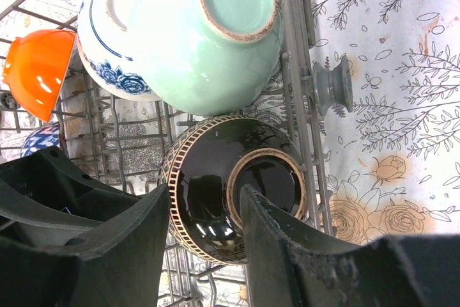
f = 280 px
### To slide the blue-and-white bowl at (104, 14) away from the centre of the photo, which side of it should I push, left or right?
right

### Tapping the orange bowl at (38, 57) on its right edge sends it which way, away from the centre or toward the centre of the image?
away from the centre

